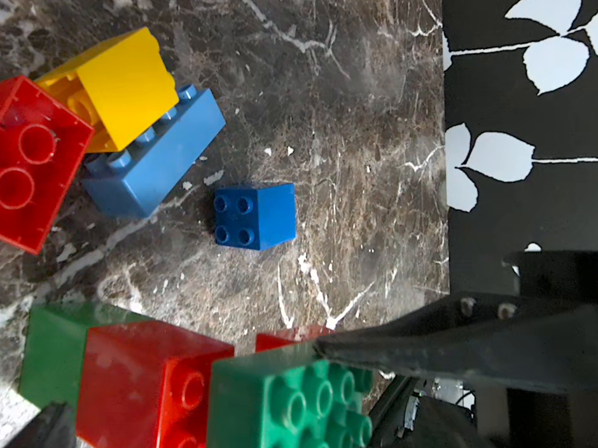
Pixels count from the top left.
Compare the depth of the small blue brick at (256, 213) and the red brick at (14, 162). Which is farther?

The small blue brick is the more distant one.

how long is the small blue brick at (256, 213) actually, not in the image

1.9 inches or so.

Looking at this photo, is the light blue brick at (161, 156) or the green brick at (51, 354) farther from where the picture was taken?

The light blue brick, I'd say.

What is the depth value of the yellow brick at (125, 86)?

Looks like 6.5 inches.

